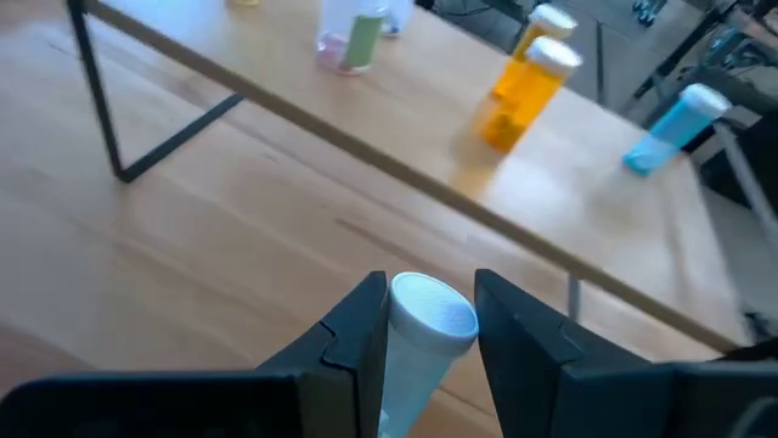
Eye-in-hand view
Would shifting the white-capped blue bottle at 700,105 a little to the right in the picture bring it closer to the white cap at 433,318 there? No
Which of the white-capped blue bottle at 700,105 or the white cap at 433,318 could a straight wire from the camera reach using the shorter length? The white cap
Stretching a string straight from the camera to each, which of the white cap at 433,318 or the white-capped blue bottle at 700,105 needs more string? The white-capped blue bottle
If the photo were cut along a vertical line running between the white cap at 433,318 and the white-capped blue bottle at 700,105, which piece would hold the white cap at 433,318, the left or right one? Left
